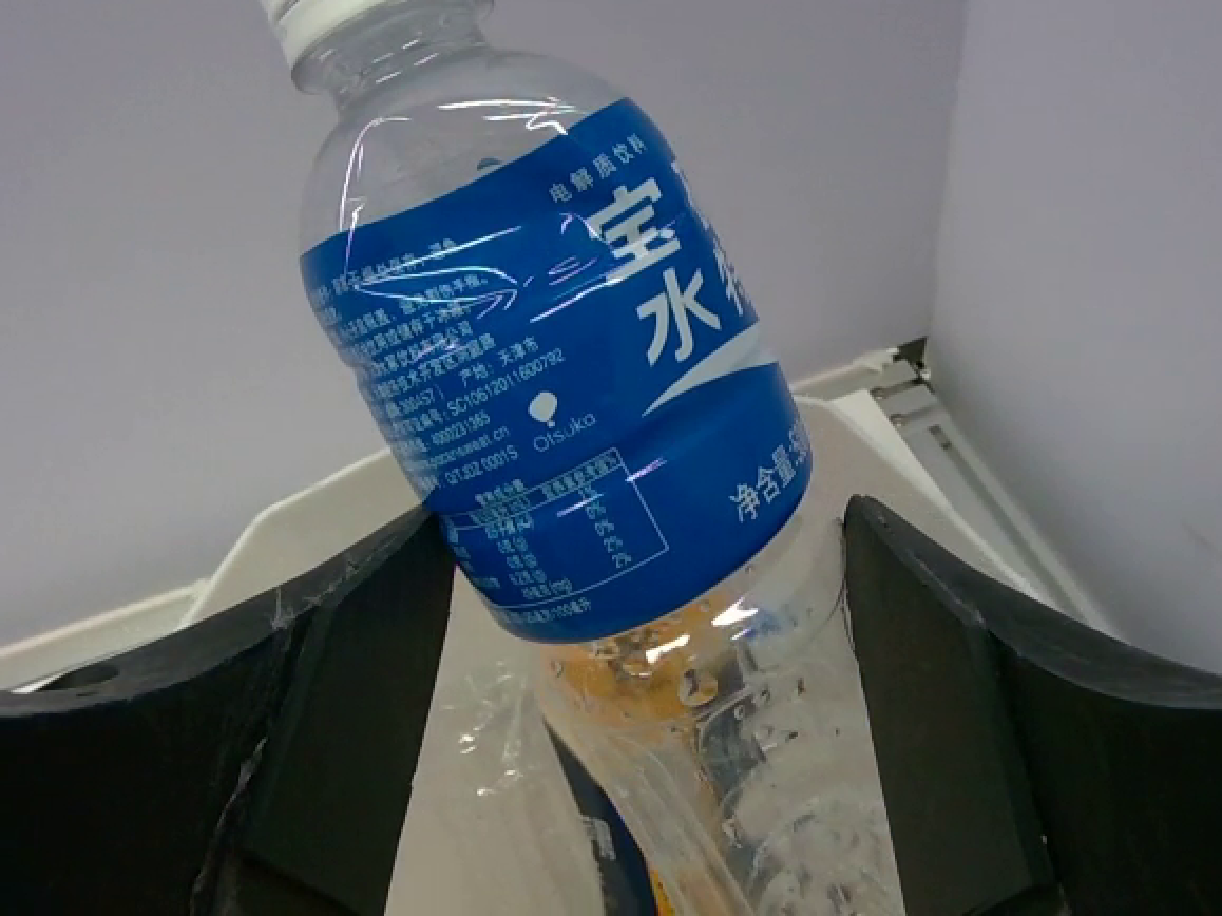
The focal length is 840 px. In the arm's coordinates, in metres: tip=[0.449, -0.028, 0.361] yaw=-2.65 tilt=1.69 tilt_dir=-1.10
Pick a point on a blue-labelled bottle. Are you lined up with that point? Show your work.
Blue-labelled bottle: at (528, 294)
Where the gripper would land if it went straight down: (650, 523)
Offset right in the picture ≈ -0.008 m
Offset up in the picture ≈ 0.003 m
Picture right, in the arm's axes = (cos(yaw), sin(yaw)) = (cos(-2.65), sin(-2.65)) = (-0.882, -0.472)
Picture up, in the arm's axes = (-sin(yaw), cos(yaw)) = (0.472, -0.882)
Move = offset right × picture right + offset up × picture up = -0.008 × (-0.882, -0.472) + 0.003 × (0.472, -0.882) = (0.008, 0.001) m
Target = tip + move = (0.449, -0.028) + (0.008, 0.001) = (0.457, -0.027) m
Length of the move = √(0.008² + 0.001²) = 0.008 m
Lined up (within 0.02 m)? 0.008 < 0.02, so yes
